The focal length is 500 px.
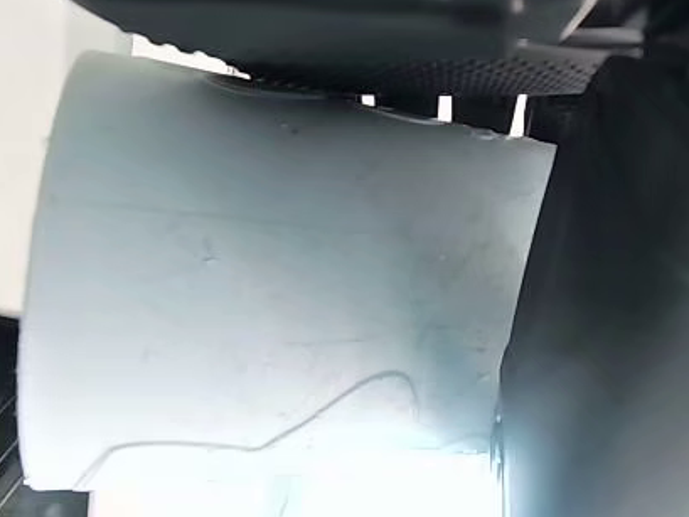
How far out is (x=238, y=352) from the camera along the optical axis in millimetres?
81

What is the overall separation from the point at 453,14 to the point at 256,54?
3.3cm

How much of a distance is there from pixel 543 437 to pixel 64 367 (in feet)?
0.220

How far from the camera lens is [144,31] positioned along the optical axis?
70 millimetres

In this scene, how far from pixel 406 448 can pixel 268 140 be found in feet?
0.178

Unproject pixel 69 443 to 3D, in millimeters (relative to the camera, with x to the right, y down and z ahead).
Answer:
(-38, 26, 81)

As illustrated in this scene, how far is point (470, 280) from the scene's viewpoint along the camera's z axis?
8.4 centimetres

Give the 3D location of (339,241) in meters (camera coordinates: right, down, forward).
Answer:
(-0.001, -0.003, 0.082)

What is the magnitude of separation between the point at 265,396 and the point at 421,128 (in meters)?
0.051

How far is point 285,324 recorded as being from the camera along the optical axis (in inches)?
3.21

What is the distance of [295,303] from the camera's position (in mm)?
81

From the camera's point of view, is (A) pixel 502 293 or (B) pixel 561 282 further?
(A) pixel 502 293

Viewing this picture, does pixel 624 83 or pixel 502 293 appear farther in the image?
pixel 502 293

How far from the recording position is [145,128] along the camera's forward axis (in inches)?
3.22

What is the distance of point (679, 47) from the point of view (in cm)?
4.3

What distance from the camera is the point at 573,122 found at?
55mm

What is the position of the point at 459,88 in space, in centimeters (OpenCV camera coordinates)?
(2.0, -3.0, 8.4)

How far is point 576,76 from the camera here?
71 millimetres

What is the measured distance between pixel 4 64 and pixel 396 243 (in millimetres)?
389

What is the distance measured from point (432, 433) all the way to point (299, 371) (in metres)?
0.024
